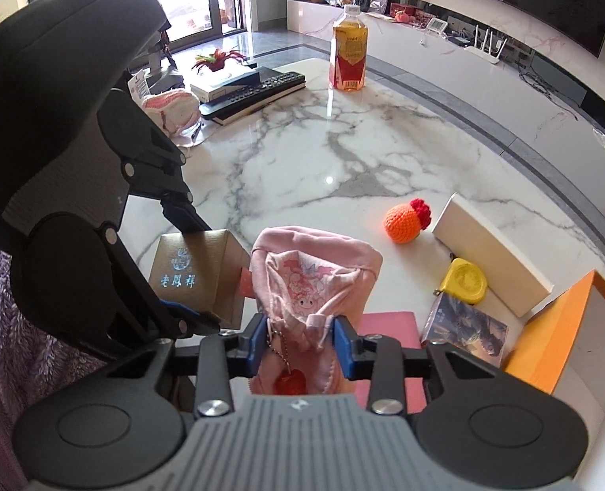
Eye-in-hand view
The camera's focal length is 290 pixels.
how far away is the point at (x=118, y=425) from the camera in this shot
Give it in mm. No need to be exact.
44 millimetres
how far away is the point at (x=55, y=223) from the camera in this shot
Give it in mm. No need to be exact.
76 millimetres
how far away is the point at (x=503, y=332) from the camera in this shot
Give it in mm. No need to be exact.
234 millimetres
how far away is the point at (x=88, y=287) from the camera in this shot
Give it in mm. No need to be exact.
85 millimetres
